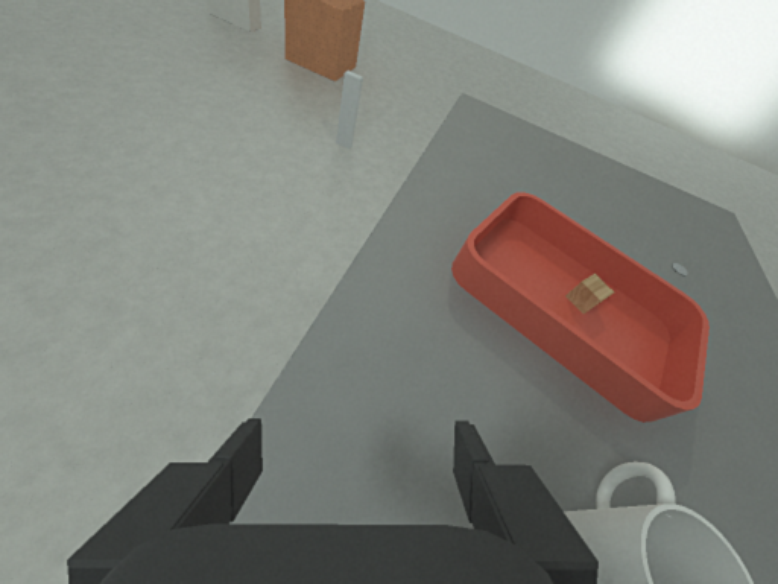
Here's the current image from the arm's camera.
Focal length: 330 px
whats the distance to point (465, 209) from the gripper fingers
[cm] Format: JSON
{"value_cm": 42.4}
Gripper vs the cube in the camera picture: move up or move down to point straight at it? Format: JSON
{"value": "up"}
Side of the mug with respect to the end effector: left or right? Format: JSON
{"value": "right"}
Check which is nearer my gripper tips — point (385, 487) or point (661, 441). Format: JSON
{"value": "point (385, 487)"}
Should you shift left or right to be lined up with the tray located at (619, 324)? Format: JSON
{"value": "right"}
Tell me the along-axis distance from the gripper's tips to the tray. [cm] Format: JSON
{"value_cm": 28.7}
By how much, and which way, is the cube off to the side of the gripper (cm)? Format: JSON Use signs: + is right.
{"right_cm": 26.2}
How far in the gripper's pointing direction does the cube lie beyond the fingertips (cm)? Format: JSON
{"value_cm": 27.1}
